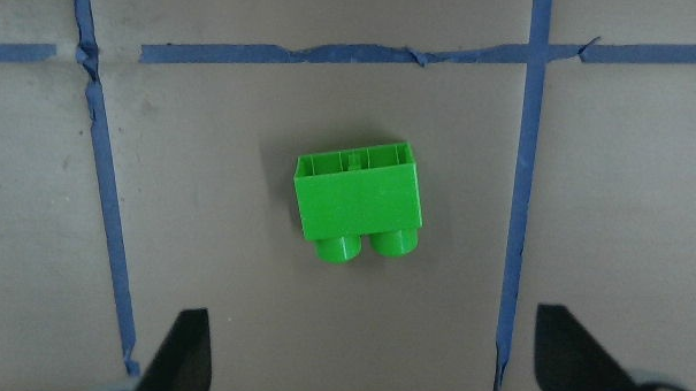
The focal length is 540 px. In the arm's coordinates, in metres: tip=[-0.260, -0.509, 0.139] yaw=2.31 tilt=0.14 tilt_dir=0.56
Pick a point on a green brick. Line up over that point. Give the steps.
Green brick: pixel (357, 207)
Spot straight below the gripper: (359, 184)
Offset right in the picture ≈ -0.001 m
Offset up in the picture ≈ -0.013 m
Picture right, in the arm's axes = (cos(yaw), sin(yaw)) = (cos(2.31), sin(2.31)) = (-0.674, 0.739)
Picture up, in the arm's axes = (-sin(yaw), cos(yaw)) = (-0.739, -0.674)
Move = offset right × picture right + offset up × picture up = -0.001 × (-0.674, 0.739) + (-0.013) × (-0.739, -0.674) = (0.010, 0.008) m
Target = tip + move = (-0.260, -0.509) + (0.010, 0.008) = (-0.250, -0.501) m
Distance to move = √(0.010² + 0.008²) = 0.013 m
Lined up before the move (within 0.02 m)? 0.013 < 0.02, so yes
